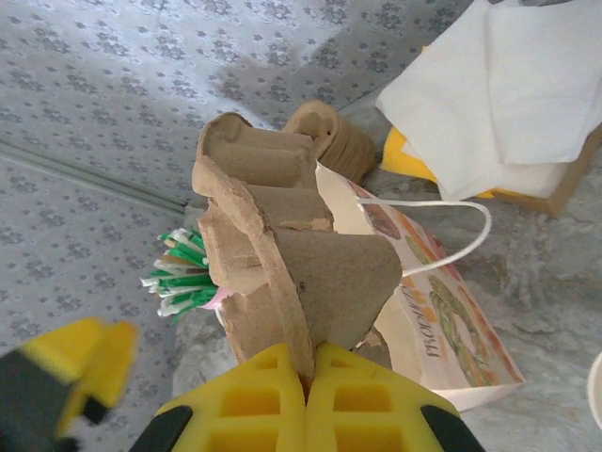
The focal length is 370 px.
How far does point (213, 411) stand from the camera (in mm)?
62

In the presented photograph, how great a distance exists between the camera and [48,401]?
0.19 meters

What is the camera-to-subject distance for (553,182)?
15.83 inches

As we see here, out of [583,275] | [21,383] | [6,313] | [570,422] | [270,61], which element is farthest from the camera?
[6,313]

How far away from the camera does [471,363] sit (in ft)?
0.96

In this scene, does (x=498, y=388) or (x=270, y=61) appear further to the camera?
(x=270, y=61)

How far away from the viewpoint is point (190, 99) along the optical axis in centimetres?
68.8

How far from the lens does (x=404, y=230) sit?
0.39 metres

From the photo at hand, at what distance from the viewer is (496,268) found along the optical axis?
1.494ft

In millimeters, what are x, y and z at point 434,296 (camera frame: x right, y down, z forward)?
(109, 58, 303)

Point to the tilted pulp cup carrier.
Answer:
[282, 255]

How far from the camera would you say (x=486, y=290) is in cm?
45.6

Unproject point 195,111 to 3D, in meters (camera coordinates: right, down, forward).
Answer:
(-0.210, -0.226, 0.720)

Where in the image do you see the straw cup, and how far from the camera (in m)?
(184, 277), 0.574 m

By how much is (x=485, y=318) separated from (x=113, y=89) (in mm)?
697

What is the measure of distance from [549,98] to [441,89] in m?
0.13

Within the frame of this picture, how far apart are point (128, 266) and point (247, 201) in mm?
898

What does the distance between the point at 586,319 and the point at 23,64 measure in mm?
866

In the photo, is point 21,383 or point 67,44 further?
point 67,44
